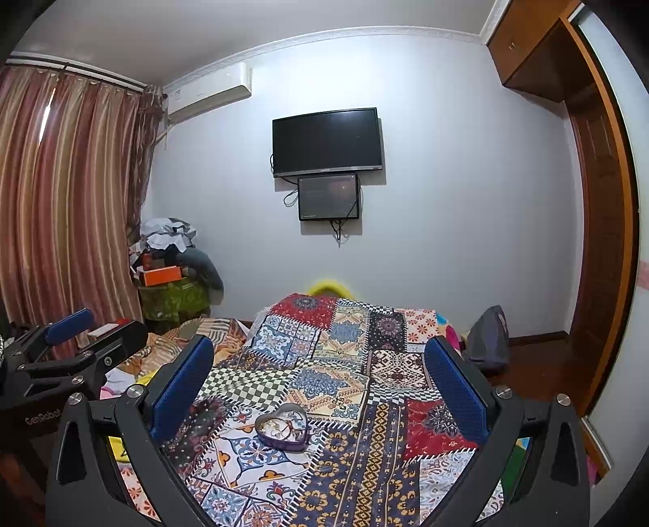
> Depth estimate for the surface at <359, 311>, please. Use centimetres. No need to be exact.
Around 100 cm.
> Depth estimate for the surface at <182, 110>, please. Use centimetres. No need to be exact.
Around 168 cm.
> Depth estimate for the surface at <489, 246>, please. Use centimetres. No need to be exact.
Around 142 cm.
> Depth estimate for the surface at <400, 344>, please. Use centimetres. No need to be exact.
Around 82 cm.
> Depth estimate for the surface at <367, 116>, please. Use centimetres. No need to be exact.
Around 141 cm.
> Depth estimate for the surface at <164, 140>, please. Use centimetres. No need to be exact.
Around 190 cm.
